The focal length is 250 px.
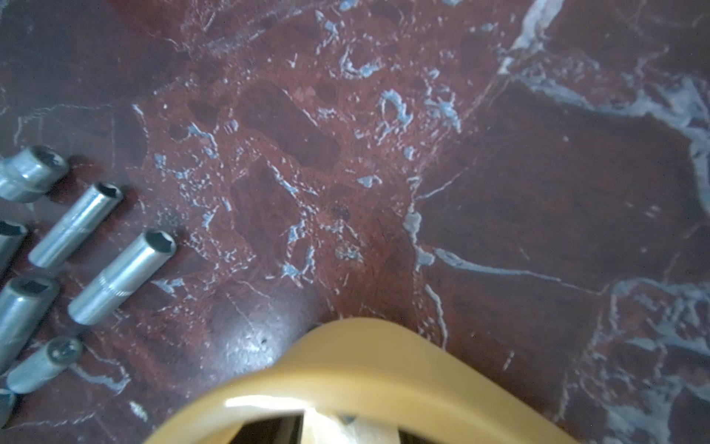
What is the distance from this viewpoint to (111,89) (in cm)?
12.6

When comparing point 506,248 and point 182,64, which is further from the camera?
point 182,64

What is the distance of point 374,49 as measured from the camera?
0.353ft

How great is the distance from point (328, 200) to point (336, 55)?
60 mm

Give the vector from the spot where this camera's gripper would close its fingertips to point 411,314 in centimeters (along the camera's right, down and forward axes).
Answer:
(2.5, -1.4, 0.6)

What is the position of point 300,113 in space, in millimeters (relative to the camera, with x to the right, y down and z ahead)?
(-22, -44, 111)

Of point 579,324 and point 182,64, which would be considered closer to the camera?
point 579,324

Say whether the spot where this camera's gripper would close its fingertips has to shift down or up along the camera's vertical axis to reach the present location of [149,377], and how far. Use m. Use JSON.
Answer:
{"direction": "down", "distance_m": 0.019}

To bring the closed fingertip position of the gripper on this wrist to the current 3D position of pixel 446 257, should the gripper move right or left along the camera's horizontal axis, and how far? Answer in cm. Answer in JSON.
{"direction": "right", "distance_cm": 3.8}

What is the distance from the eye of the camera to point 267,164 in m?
0.113

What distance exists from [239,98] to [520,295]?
0.142 m

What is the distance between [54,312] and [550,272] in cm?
22.9

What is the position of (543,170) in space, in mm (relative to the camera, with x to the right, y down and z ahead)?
(75, -17, 96)

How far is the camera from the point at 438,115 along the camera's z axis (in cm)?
10.3

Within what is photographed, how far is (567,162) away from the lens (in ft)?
0.312

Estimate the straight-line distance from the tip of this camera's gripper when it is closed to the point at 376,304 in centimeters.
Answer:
2.2

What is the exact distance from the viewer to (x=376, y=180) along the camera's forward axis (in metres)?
0.105

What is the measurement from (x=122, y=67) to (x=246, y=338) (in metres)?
0.139

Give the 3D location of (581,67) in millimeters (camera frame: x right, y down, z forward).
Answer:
(90, -54, 96)

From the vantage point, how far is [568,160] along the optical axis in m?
0.095

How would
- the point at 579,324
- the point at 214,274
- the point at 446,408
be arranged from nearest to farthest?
the point at 446,408 < the point at 579,324 < the point at 214,274

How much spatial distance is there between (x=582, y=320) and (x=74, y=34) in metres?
0.266

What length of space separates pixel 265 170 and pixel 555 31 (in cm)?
12.9

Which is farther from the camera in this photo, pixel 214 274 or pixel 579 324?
pixel 214 274

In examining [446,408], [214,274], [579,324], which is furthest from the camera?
[214,274]

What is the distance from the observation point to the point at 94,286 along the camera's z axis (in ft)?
0.353

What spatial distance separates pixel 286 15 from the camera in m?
0.114
